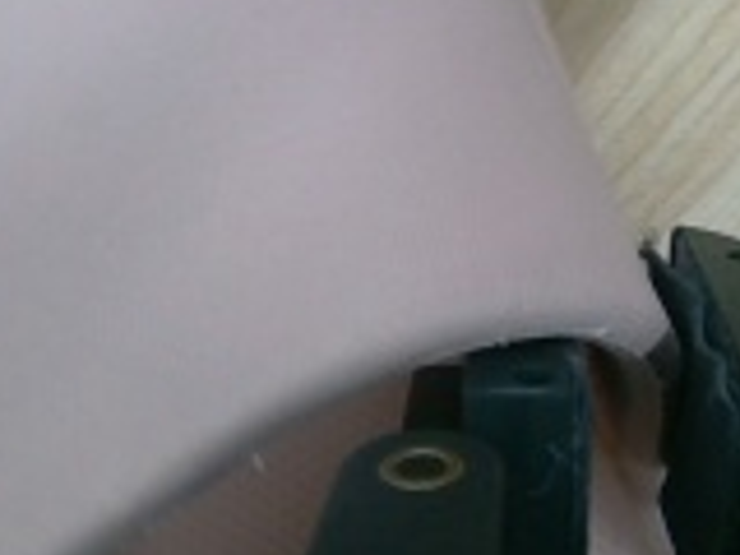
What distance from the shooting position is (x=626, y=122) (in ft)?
0.498

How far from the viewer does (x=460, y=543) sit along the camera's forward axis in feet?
0.225

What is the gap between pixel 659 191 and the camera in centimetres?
15.1

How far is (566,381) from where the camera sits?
8.5 centimetres

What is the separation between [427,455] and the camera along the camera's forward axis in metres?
0.080

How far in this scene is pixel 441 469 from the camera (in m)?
0.080

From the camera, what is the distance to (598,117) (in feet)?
0.500

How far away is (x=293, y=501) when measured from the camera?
0.144 m

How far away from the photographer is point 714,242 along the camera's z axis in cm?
11.1
